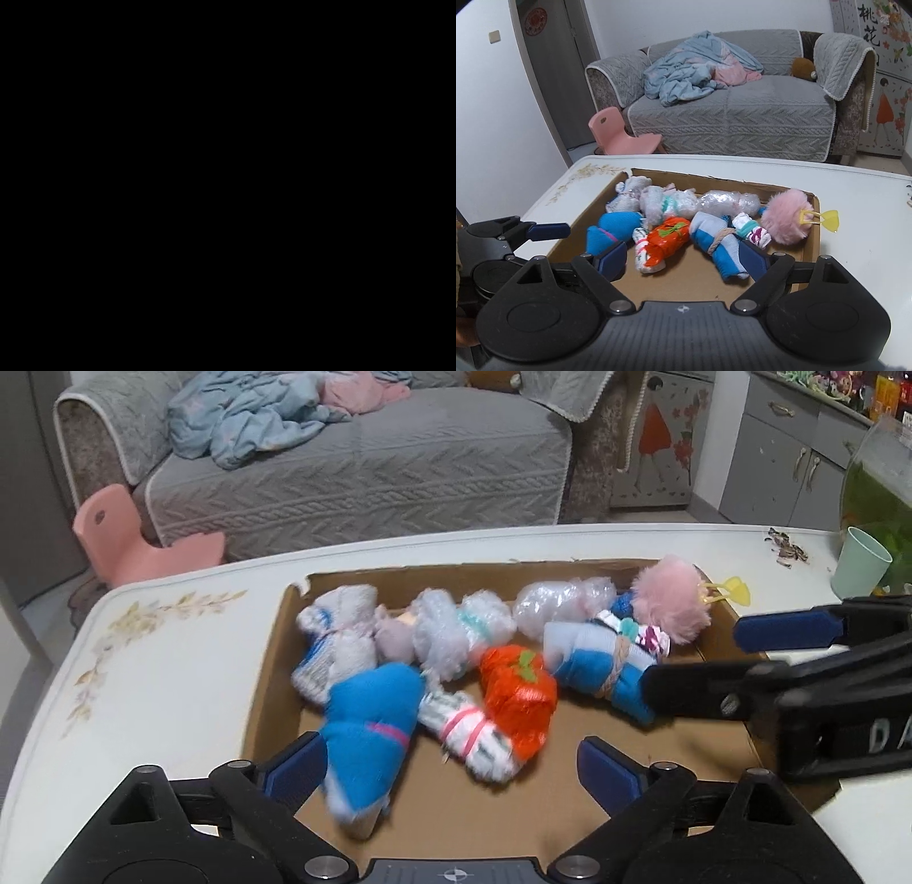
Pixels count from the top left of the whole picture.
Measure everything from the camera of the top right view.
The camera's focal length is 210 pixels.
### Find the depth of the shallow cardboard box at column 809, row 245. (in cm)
roughly 20.6 centimeters

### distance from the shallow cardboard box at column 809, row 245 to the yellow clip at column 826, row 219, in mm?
roughly 35 millimeters

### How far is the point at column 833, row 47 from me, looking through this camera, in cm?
roughly 64.4 centimeters

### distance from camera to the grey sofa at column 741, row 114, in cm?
roughly 97.6 centimeters

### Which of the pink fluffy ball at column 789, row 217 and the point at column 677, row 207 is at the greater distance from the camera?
the point at column 677, row 207

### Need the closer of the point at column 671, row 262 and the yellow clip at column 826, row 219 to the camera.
the yellow clip at column 826, row 219

